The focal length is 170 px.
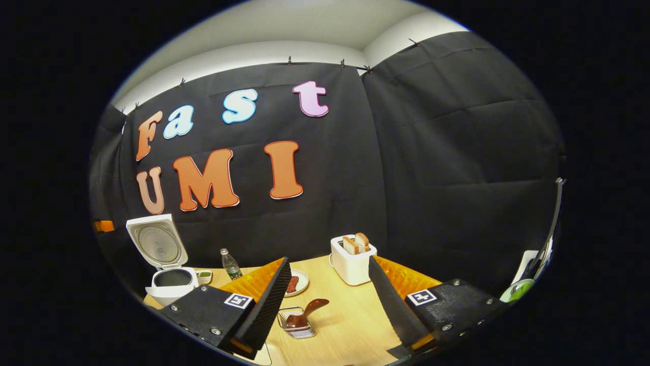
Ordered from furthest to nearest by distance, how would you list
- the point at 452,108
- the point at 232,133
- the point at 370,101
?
1. the point at 370,101
2. the point at 232,133
3. the point at 452,108

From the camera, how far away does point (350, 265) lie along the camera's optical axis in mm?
479

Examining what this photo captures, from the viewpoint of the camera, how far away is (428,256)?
0.65 metres

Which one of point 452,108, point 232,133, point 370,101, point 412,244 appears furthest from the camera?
point 370,101

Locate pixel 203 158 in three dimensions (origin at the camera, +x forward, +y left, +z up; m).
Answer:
(0.626, 0.609, 0.158)

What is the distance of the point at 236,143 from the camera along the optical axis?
2.251 feet

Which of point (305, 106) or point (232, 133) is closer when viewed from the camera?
point (232, 133)

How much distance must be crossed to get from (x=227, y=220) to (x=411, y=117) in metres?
1.13

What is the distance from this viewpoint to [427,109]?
60.0 centimetres

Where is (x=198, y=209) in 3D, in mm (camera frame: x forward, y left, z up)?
(635, 658, -130)

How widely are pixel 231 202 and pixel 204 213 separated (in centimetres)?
17.9

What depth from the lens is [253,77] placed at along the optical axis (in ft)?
2.19

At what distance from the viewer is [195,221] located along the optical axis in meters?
0.63

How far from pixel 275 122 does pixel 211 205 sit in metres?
0.58

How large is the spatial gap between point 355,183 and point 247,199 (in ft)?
1.91

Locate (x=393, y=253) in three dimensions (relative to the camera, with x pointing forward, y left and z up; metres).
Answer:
(0.874, -0.422, -0.471)

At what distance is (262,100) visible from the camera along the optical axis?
708mm

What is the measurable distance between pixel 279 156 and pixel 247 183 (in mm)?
218

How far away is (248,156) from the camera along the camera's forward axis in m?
0.71

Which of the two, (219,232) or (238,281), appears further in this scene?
(219,232)

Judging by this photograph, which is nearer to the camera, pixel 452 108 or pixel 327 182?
pixel 452 108

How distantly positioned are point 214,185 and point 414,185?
3.303 ft

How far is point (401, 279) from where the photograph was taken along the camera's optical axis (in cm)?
9.0
